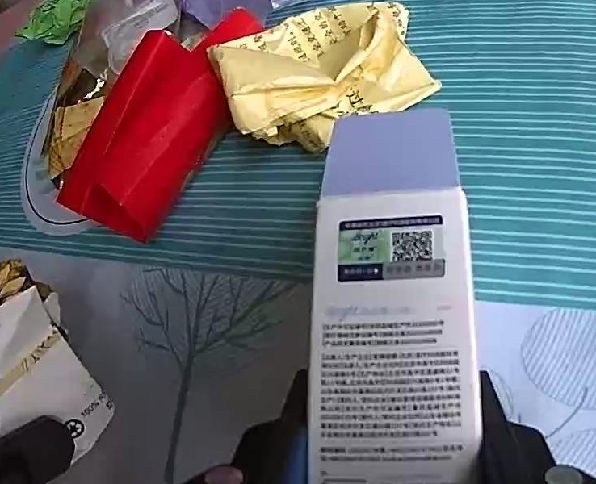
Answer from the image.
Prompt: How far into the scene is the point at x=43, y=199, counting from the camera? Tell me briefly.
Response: 28.1 cm, roughly.

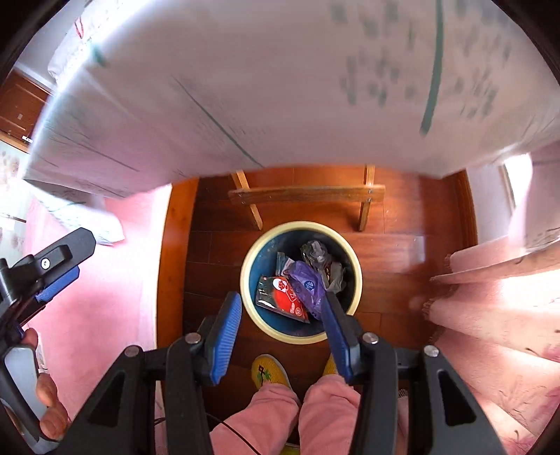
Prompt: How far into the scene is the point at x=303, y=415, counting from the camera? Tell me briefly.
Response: 37.0 cm, roughly.

